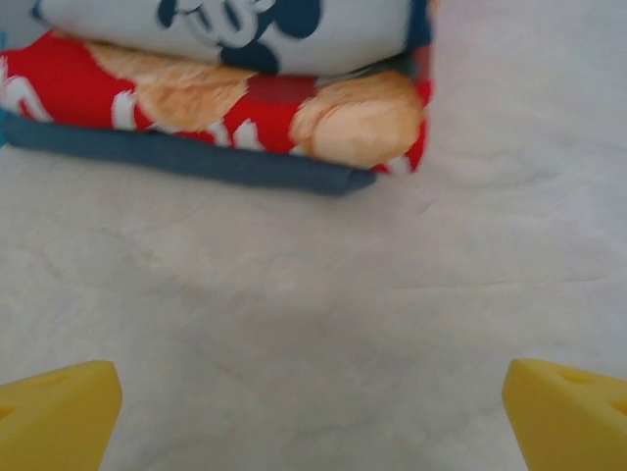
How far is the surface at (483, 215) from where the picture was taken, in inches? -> It's 8.1 inches away.
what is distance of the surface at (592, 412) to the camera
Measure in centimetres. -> 6.6 centimetres, roughly.
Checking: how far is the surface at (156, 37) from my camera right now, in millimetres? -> About 187 millimetres.
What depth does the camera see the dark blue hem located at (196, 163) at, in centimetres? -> Close to 19.7 centimetres.
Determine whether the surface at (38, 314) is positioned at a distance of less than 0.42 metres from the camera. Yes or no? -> yes
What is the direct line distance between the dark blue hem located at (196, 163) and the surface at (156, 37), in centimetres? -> Around 6.3 centimetres, point to point.
